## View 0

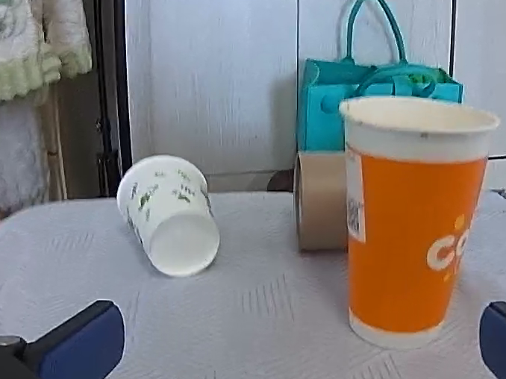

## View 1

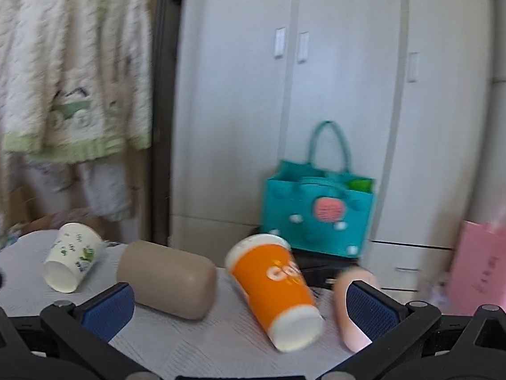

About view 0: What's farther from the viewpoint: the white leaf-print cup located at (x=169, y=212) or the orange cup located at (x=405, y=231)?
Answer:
the white leaf-print cup
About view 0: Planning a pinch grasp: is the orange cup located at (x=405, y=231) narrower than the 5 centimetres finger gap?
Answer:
no
